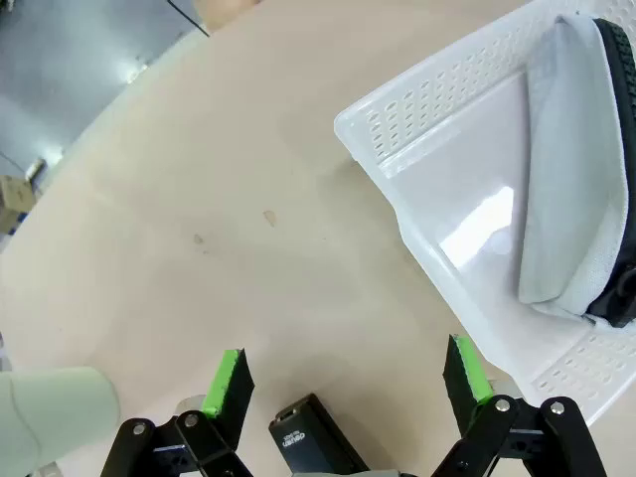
**Question:** Point x=15, y=252 is how far from point x=505, y=237? Report lengths in inches. No need to be exact.
**Answer:** 20 inches

**Question:** Say the depth of point x=15, y=252. Report lengths in inches. No need to be exact.
**Answer:** 13 inches

**Question:** Give the 3D distance separating point x=449, y=288 and point x=159, y=413. Report lengths in inches. No need to be exact.
**Answer:** 10 inches

**Question:** I need to know which is nearer the camera, point x=449, y=288 or point x=159, y=413.
**Answer:** Point x=449, y=288

**Question:** How far is point x=264, y=157 to point x=584, y=319? Report lengths in inches. No need to be exact.
**Answer:** 10 inches

**Question:** What is the depth value of point x=264, y=157? Report lengths in inches. No need to be exact.
**Answer:** 11 inches

**Question:** Check whether the distance from the camera to point x=549, y=292 is below 3.3 inches. Answer yes or no.
**Answer:** No

